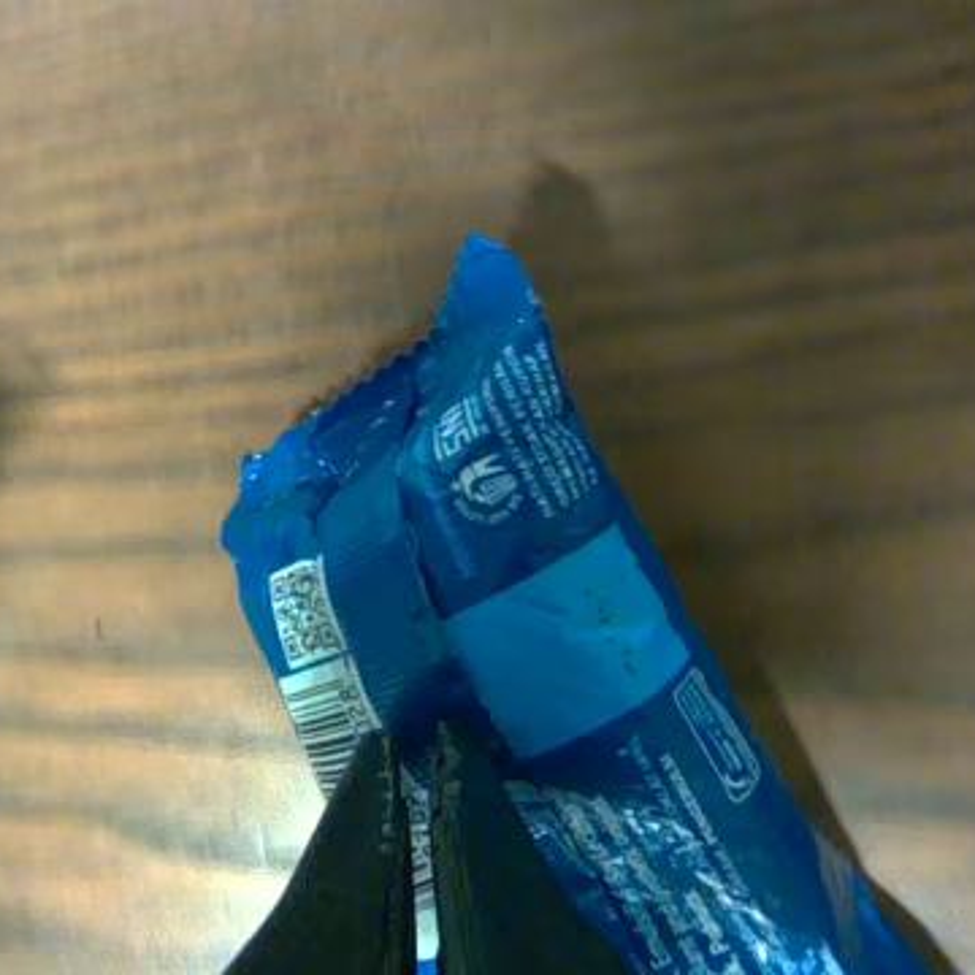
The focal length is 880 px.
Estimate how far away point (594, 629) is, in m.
0.101
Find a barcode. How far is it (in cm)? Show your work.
Pixel: (310, 635)
Opposite edges: (290, 564), (317, 658)
Apparent size = sqrt((317 - 290)^2 + (658 - 564)^2) = 98 px
Physical size ≈ 1.2 cm
Distance = focal length * physical size / apparent size = 880 * 1.2 / 98 = 10.8 cm
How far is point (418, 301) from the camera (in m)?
0.130
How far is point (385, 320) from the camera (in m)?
0.131
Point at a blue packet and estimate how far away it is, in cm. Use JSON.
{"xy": [461, 591], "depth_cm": 10.2}
